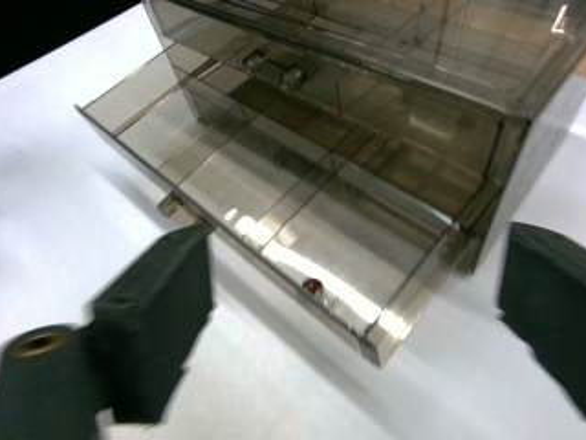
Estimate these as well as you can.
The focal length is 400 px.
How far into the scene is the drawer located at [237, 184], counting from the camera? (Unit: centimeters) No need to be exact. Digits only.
28
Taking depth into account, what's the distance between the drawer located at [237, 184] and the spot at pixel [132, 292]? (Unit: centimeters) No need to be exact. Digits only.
21
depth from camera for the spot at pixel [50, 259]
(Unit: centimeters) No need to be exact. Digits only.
26
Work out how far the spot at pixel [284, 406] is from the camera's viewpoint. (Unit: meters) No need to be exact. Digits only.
0.18
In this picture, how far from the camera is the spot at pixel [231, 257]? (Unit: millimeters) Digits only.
240
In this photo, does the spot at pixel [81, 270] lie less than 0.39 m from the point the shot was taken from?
yes
